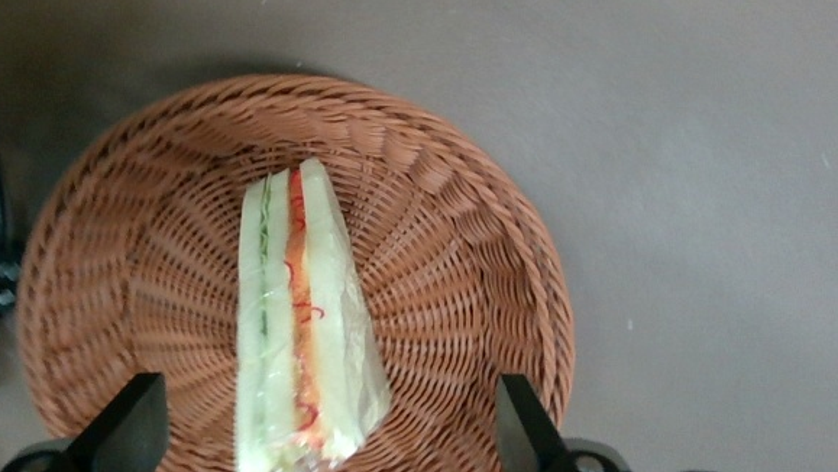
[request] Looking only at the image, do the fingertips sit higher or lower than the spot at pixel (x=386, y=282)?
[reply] lower
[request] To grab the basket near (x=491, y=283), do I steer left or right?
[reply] right
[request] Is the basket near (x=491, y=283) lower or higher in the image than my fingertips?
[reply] higher
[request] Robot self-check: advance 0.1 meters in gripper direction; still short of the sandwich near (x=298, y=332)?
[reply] no
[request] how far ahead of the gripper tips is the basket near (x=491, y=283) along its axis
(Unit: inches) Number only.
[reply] 6.0
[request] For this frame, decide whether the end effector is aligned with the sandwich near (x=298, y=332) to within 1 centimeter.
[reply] no
